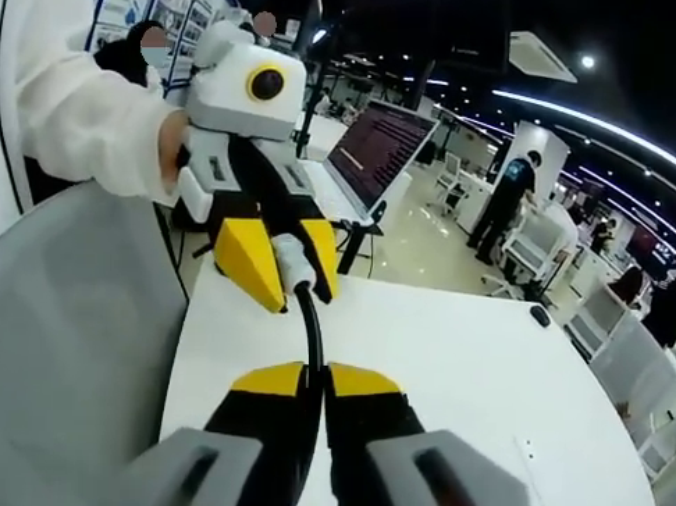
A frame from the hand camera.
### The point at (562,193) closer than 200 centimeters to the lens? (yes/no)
no

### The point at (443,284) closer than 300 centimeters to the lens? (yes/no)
yes

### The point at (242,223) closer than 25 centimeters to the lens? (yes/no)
yes

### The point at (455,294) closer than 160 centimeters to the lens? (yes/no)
yes

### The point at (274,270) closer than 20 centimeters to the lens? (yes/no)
yes

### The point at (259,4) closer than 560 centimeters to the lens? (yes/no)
yes

